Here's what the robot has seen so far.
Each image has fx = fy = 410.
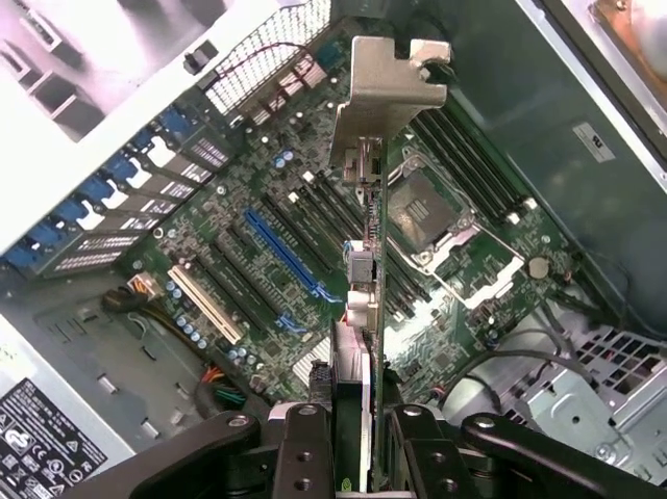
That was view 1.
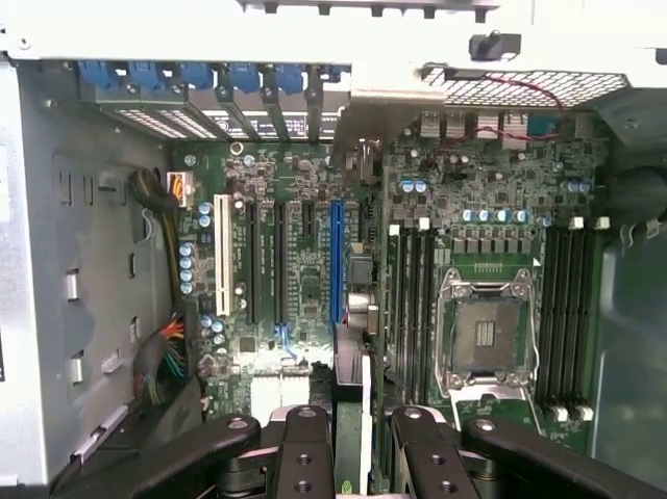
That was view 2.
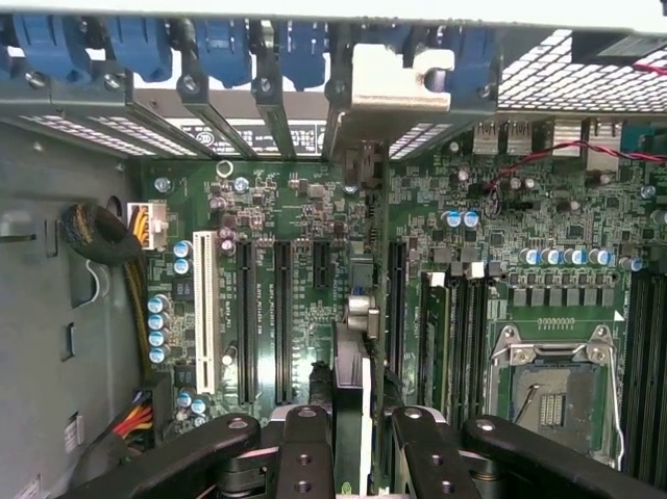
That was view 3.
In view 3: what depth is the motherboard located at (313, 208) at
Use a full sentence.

The z-distance from the camera to the motherboard located at (313, 208) is 224 mm.

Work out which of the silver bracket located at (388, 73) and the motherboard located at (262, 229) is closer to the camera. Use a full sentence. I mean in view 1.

Comparing the silver bracket located at (388, 73) with the motherboard located at (262, 229), the nearer to the camera is the silver bracket.

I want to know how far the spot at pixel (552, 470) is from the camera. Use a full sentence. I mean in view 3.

The picture puts the spot at pixel (552, 470) at a depth of 83 mm.

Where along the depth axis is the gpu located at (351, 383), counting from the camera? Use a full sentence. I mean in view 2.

The distance from the camera to the gpu located at (351, 383) is 128 mm.

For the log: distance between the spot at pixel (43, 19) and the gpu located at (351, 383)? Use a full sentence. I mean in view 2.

The gpu located at (351, 383) lies at a distance from the spot at pixel (43, 19) of about 160 mm.

